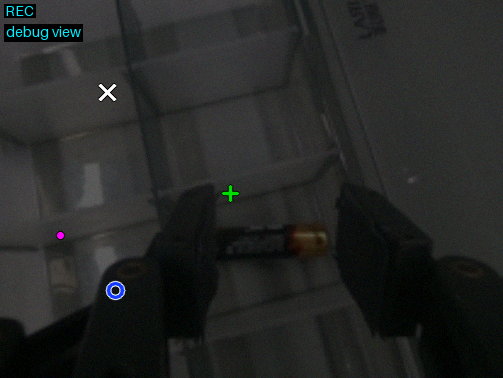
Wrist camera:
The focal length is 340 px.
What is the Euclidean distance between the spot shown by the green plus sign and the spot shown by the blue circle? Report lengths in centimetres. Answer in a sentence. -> A string stretched from the spot shown by the green plus sign to the spot shown by the blue circle would measure 8.7 centimeters.
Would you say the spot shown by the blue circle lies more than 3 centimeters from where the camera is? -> Yes.
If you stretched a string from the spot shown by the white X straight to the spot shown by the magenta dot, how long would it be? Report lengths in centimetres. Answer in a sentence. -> The spot shown by the white X and the spot shown by the magenta dot are 6.0 centimeters apart.
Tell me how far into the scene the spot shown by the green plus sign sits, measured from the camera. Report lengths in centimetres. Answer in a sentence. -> The depth of the spot shown by the green plus sign is 13.7 centimeters.
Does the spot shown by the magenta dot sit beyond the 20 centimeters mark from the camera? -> No.
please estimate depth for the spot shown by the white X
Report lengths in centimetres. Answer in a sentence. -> The z-distance from the camera to the spot shown by the white X is 13.2 centimeters.
